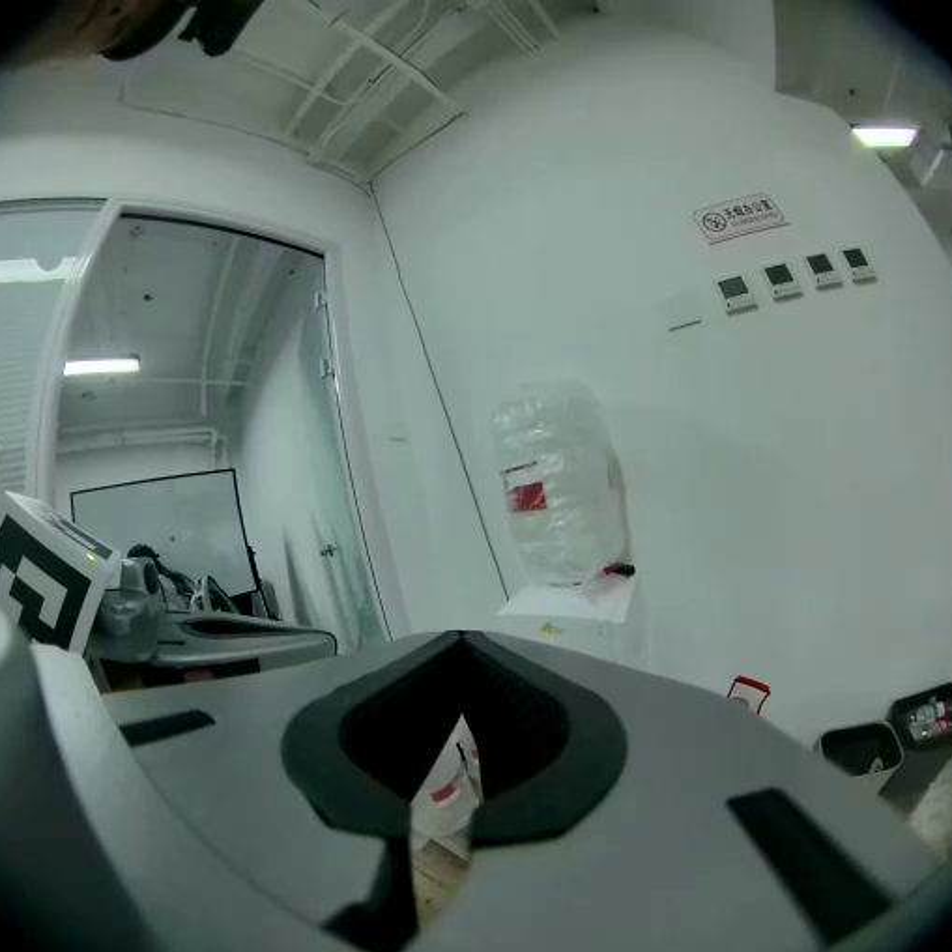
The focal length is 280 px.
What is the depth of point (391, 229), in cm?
108.3
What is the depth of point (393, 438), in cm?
106.9
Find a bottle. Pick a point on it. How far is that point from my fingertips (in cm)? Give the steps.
Where the fingertips would meet: pixel (452, 615), depth ≈ 10.7 cm
Bottle: pixel (560, 489), depth ≈ 55.4 cm
Ahead = object depth - fingertip depth = 55.4 - 10.7 = 44.7 cm
Right of the fingertips ≈ 18.8 cm
Down from the fingertips ≈ -4.1 cm
Total distance = √(ahead² + right² + down²) = √(44.7² + 18.8² + (-4.1)²) = 48.7 cm
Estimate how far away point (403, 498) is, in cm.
105.1
